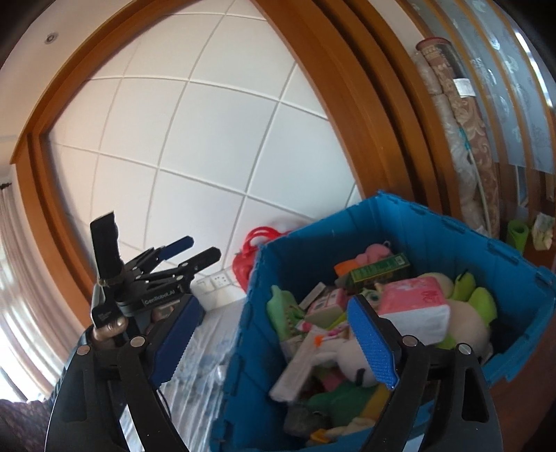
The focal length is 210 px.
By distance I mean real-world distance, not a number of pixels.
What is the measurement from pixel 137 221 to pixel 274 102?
82.3 cm

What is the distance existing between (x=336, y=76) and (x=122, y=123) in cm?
96.8

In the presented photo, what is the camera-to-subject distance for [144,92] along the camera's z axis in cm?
69.2

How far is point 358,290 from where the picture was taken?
1.629 ft

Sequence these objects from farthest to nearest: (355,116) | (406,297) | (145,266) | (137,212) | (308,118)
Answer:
(137,212), (308,118), (355,116), (145,266), (406,297)

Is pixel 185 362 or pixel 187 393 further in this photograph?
pixel 185 362

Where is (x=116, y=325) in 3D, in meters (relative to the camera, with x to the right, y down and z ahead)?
(-0.169, 0.095, 0.170)

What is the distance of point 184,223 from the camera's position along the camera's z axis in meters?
0.896

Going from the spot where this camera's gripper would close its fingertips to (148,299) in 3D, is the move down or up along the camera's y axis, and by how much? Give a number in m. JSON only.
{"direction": "down", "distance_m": 0.025}

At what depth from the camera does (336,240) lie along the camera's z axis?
0.620 meters

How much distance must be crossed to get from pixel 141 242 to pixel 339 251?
2.965 feet

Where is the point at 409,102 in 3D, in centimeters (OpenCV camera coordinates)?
(52.8, -52.4, 58.6)

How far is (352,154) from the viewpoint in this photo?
0.706 meters

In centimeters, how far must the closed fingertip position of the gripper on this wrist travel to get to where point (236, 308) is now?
89.2

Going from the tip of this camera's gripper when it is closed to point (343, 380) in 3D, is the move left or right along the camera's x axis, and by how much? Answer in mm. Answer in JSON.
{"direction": "right", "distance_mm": 94}

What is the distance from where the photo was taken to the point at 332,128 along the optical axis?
0.712 meters

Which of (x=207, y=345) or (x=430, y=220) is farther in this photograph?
(x=207, y=345)

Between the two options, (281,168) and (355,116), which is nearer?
(355,116)

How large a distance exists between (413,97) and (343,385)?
95.6 centimetres

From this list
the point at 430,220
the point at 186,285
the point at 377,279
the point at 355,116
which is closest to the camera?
the point at 186,285

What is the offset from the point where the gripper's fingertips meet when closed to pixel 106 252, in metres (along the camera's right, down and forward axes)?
(-0.172, -0.020, 0.040)

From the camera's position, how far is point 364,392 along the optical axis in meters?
0.192

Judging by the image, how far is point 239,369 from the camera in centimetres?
23.0

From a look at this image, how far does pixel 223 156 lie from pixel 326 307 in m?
0.687

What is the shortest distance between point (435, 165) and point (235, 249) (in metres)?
0.957

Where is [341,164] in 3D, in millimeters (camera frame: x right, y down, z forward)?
(278, -300, 824)

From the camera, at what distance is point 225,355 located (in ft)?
2.221
